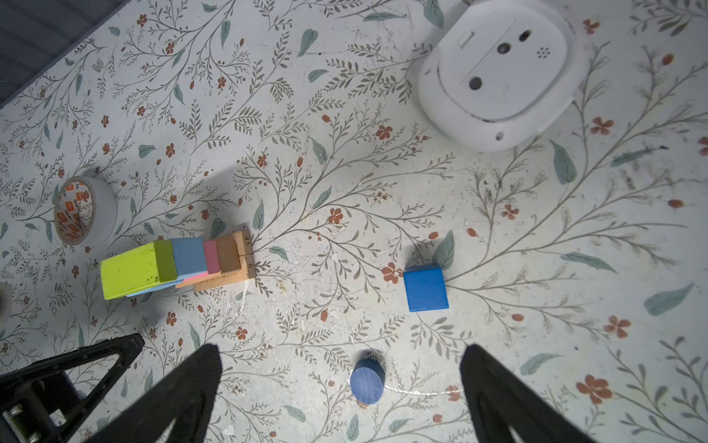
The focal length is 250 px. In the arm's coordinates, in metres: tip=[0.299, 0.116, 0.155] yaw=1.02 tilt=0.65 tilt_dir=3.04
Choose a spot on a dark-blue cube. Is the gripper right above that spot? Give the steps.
Dark-blue cube: pixel (424, 280)
Where the gripper would land: (388, 290)
Error right in the picture ≈ 0.032 m
Error up in the picture ≈ 0.013 m
Picture right, in the arm's axes = (cos(yaw), sin(yaw)) = (cos(1.02), sin(1.02)) = (0.523, 0.852)
Picture up, in the arm's axes = (-sin(yaw), cos(yaw)) = (-0.852, 0.523)
Move = error right × picture right + error up × picture up = 0.032 × (0.523, 0.852) + 0.013 × (-0.852, 0.523) = (0.006, 0.034) m
Goal = tip + move = (0.299, 0.116) + (0.006, 0.034) = (0.305, 0.150) m
Length of the move = √(0.006² + 0.034²) = 0.035 m
Lined up (within 0.02 m)? 0.035 ≥ 0.02, so no
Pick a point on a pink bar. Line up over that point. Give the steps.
Pink bar: pixel (210, 245)
Where the gripper would land: (388, 290)
Error right in the picture ≈ -0.158 m
Error up in the picture ≈ 0.041 m
Picture right, in the arm's axes = (cos(yaw), sin(yaw)) = (cos(1.02), sin(1.02)) = (0.523, 0.852)
Picture up, in the arm's axes = (-sin(yaw), cos(yaw)) = (-0.852, 0.523)
Move = error right × picture right + error up × picture up = -0.158 × (0.523, 0.852) + 0.041 × (-0.852, 0.523) = (-0.118, -0.113) m
Goal = tip + move = (0.299, 0.116) + (-0.118, -0.113) = (0.181, 0.003) m
Length of the move = √((-0.118)² + (-0.113)²) = 0.163 m
Lined up already (within 0.02 m)? 0.163 ≥ 0.02, so no
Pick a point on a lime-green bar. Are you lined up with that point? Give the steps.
Lime-green bar: pixel (138, 270)
Where the gripper would land: (388, 290)
Error right in the picture ≈ -0.170 m
Error up in the picture ≈ 0.023 m
Picture right, in the arm's axes = (cos(yaw), sin(yaw)) = (cos(1.02), sin(1.02)) = (0.523, 0.852)
Picture up, in the arm's axes = (-sin(yaw), cos(yaw)) = (-0.852, 0.523)
Move = error right × picture right + error up × picture up = -0.170 × (0.523, 0.852) + 0.023 × (-0.852, 0.523) = (-0.109, -0.133) m
Goal = tip + move = (0.299, 0.116) + (-0.109, -0.133) = (0.190, -0.017) m
Length of the move = √((-0.109)² + (-0.133)²) = 0.172 m
Lined up (within 0.02 m)? 0.172 ≥ 0.02, so no
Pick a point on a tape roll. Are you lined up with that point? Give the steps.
Tape roll: pixel (94, 203)
Where the gripper would land: (388, 290)
Error right in the picture ≈ -0.380 m
Error up in the picture ≈ 0.093 m
Picture right, in the arm's axes = (cos(yaw), sin(yaw)) = (cos(1.02), sin(1.02)) = (0.523, 0.852)
Picture up, in the arm's axes = (-sin(yaw), cos(yaw)) = (-0.852, 0.523)
Move = error right × picture right + error up × picture up = -0.380 × (0.523, 0.852) + 0.093 × (-0.852, 0.523) = (-0.278, -0.275) m
Goal = tip + move = (0.299, 0.116) + (-0.278, -0.275) = (0.021, -0.159) m
Length of the move = √((-0.278)² + (-0.275)²) = 0.391 m
Lined up (within 0.02 m)? 0.391 ≥ 0.02, so no
